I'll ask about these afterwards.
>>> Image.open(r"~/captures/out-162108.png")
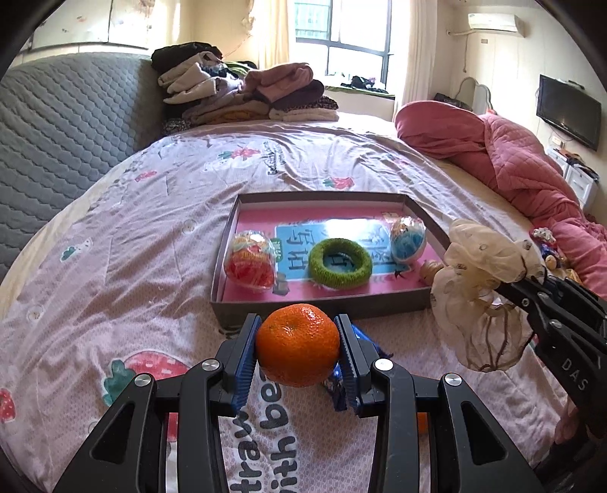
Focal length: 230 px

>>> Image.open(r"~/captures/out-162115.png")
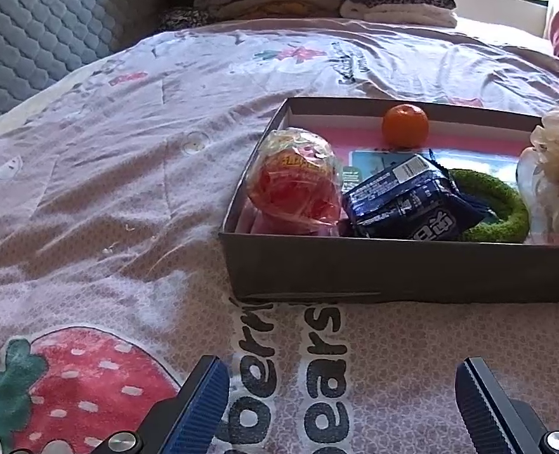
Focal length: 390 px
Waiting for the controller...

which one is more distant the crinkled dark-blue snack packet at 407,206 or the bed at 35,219 bed
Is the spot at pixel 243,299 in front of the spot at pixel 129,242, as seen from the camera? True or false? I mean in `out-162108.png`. true
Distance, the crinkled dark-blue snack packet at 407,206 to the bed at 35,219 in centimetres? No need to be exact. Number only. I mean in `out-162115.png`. 26
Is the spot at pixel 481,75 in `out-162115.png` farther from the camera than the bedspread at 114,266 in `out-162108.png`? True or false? true
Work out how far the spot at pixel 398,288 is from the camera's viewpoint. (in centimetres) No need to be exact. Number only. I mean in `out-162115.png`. 18
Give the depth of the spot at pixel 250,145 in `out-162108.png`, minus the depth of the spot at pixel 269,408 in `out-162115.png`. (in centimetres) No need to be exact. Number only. 51
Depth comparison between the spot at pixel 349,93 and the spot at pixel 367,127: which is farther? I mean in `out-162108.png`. spot at pixel 349,93
